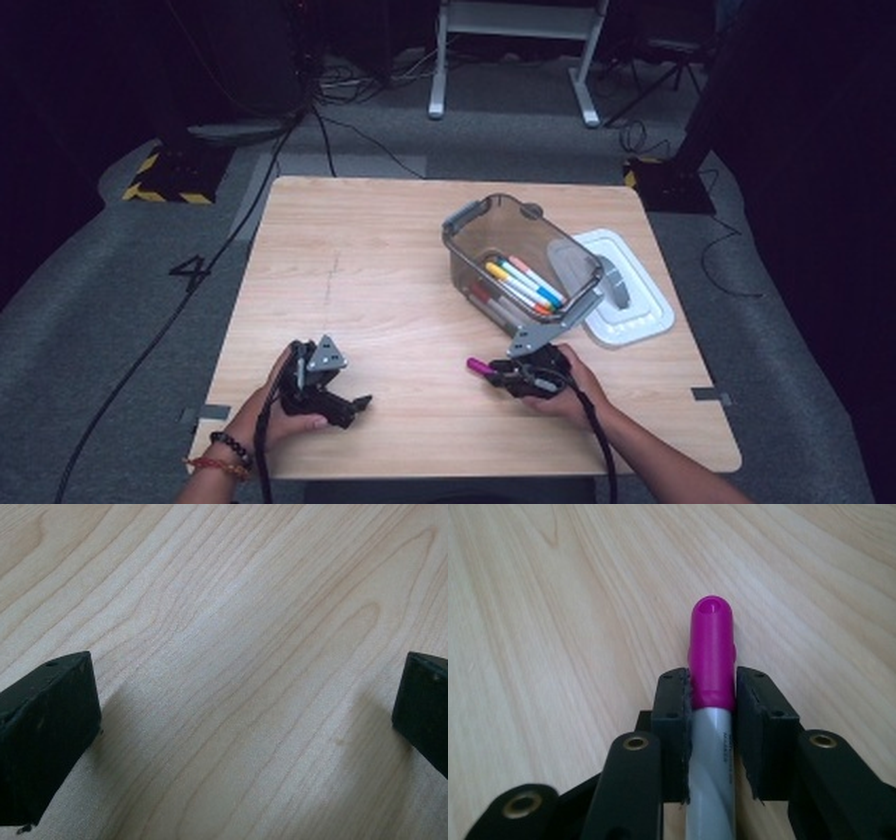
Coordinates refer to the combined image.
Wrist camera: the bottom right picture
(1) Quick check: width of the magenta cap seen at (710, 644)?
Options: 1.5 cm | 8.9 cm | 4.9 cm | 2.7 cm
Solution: 1.5 cm
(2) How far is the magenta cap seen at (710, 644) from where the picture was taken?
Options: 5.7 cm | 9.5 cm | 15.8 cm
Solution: 9.5 cm
